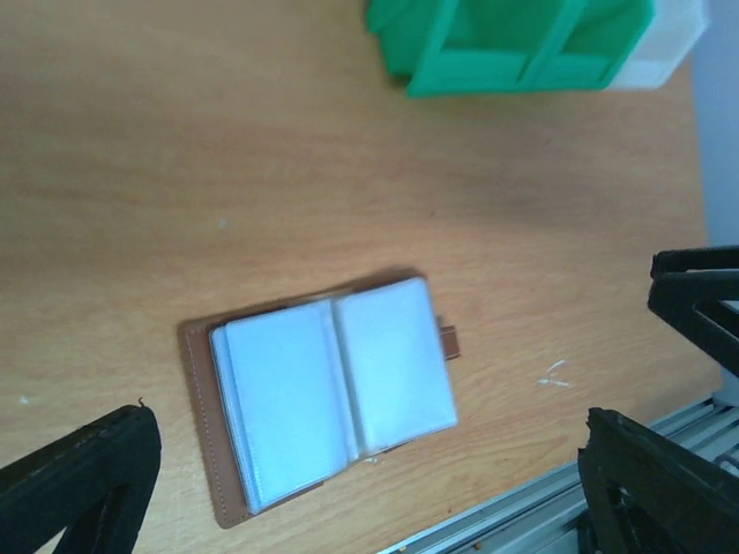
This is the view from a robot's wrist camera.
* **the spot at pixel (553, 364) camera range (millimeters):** 385
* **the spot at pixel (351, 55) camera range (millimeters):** 290
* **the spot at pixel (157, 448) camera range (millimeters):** 95
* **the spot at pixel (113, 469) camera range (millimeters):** 79
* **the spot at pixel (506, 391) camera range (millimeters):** 348
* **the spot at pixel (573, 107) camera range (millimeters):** 432
